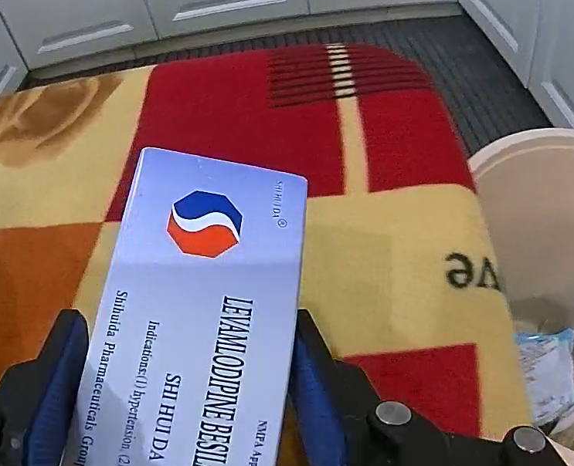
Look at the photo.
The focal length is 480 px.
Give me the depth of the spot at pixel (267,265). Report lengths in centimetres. Estimated at 11 cm.
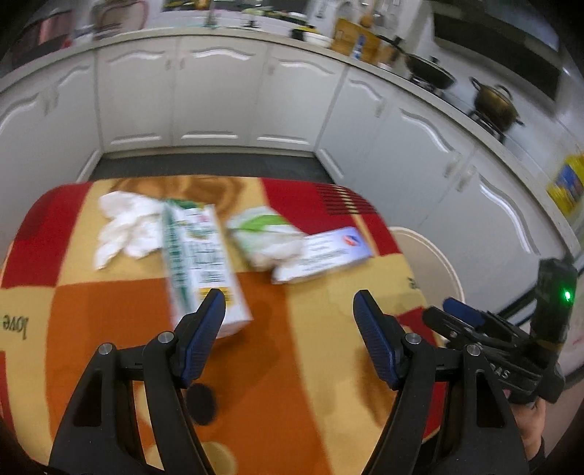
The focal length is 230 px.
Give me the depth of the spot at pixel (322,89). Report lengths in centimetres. Estimated at 110 cm.
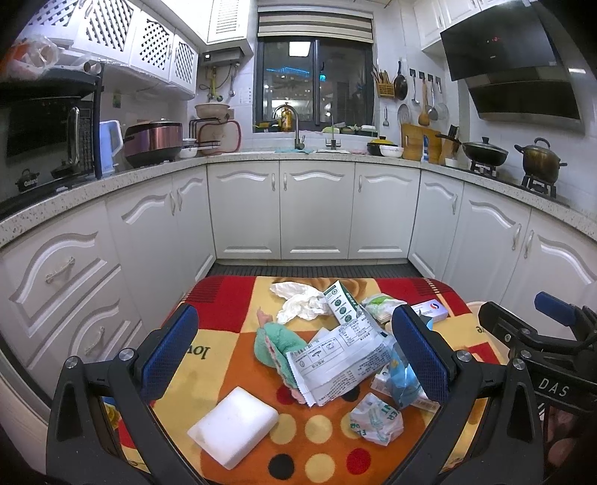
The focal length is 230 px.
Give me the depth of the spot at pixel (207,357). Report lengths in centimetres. Estimated at 29 cm.
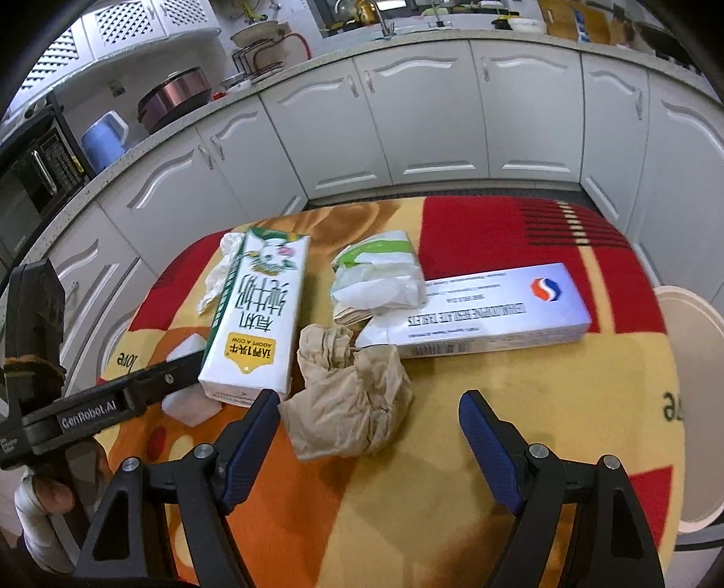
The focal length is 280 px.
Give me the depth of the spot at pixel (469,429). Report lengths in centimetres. Estimated at 10 cm.
